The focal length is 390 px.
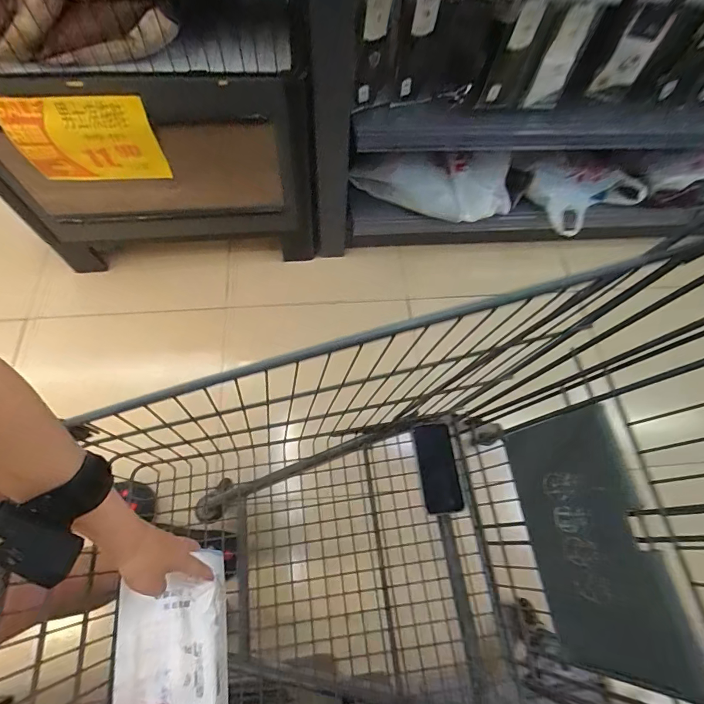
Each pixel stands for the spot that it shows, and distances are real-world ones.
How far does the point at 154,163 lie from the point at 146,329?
0.550 metres

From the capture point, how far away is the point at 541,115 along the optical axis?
1.063 m

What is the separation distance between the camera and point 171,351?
1.291m

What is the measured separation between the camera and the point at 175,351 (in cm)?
129.3

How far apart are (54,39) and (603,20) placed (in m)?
1.131

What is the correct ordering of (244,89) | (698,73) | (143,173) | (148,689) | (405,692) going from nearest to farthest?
(148,689) < (405,692) < (244,89) < (143,173) < (698,73)

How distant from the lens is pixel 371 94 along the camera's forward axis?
968 mm

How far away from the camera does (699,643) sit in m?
0.340

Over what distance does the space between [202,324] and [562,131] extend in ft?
4.032

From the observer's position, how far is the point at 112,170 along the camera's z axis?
3.033ft

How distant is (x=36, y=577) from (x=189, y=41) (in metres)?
0.848

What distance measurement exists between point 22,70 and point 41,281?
628 mm

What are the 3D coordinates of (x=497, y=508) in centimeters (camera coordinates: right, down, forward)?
(21.7, 23.4, 58.0)

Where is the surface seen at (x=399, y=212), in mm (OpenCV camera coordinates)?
(153, -450, 1256)

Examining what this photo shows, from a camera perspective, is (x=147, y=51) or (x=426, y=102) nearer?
(x=147, y=51)

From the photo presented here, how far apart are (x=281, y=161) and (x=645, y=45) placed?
959 mm

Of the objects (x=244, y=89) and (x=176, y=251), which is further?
(x=176, y=251)

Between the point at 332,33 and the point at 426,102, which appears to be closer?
the point at 332,33

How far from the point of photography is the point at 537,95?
40.30 inches

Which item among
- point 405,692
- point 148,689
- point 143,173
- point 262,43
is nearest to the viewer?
point 148,689

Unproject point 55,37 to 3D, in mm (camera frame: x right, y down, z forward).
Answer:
(-529, -561, 694)

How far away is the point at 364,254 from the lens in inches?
53.03

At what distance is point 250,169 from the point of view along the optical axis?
39.44 inches
